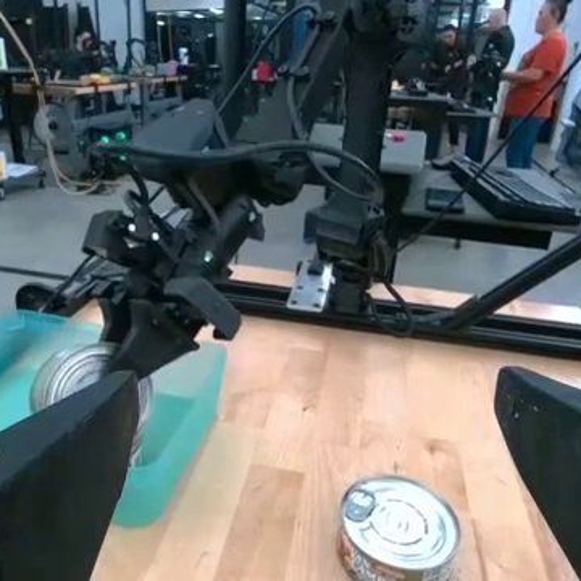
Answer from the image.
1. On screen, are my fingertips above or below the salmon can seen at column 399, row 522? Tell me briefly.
In the 2D image, the fingertips are above the salmon can seen at column 399, row 522.
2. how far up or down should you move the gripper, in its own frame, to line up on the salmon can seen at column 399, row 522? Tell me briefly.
It's 22.7cm down in the gripper's frame.
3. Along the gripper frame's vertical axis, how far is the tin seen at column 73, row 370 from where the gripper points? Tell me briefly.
It's 13.4cm down in the gripper's frame.
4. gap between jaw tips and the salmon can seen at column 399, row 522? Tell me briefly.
31.5cm from the fingertips.
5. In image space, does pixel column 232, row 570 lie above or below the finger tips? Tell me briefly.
Pixel column 232, row 570 appears below the finger tips in the picture.
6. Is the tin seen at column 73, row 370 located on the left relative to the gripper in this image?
yes
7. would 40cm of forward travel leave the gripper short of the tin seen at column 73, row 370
no
